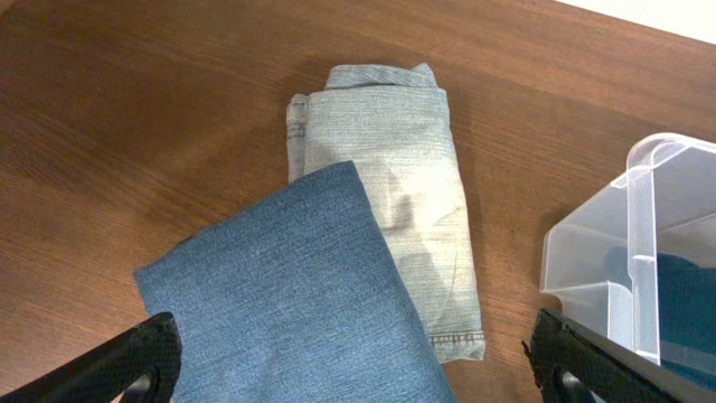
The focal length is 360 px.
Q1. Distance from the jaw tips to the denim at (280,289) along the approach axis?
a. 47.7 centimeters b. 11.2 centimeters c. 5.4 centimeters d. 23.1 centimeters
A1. b.

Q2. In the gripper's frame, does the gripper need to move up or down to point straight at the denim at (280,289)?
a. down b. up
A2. a.

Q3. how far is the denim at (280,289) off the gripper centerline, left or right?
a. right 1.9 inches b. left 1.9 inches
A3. b.

